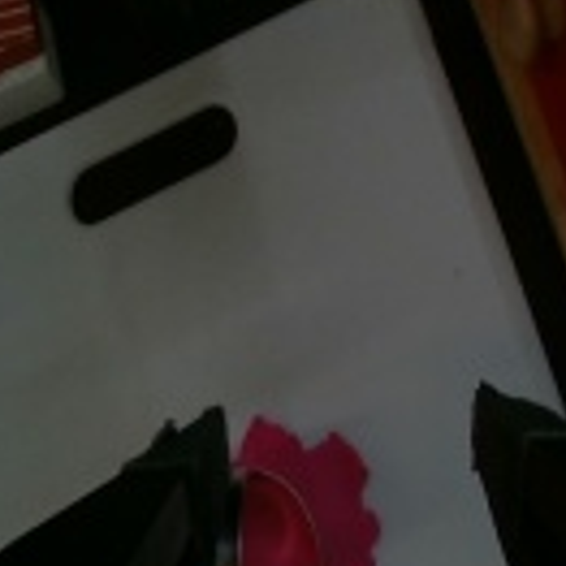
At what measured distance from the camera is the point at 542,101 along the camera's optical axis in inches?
11.07

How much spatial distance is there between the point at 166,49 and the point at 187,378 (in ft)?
0.40

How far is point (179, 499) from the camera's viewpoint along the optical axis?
107 mm

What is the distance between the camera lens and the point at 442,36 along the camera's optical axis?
1.040 feet

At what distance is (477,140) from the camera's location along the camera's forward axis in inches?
11.96

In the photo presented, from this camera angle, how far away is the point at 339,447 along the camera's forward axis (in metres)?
0.28

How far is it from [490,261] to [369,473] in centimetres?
8.7

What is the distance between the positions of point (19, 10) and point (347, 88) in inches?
5.67

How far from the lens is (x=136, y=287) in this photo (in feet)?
0.99

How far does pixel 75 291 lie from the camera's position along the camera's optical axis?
30.4cm

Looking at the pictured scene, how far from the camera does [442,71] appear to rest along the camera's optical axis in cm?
31.2

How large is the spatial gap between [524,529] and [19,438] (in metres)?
0.23

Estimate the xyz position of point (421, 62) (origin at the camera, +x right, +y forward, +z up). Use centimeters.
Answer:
(6.4, 31.4, 7.5)

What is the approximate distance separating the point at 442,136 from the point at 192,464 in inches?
8.76

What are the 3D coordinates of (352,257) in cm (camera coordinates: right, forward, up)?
(3.0, 29.6, 0.8)

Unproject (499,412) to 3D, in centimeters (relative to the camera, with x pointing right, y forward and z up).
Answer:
(4.2, 12.7, -1.9)

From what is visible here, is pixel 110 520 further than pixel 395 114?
No

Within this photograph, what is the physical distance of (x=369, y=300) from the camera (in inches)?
11.46

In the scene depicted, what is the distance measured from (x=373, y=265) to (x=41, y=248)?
149mm

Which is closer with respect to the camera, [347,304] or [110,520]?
[110,520]

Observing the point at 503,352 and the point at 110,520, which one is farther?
the point at 503,352
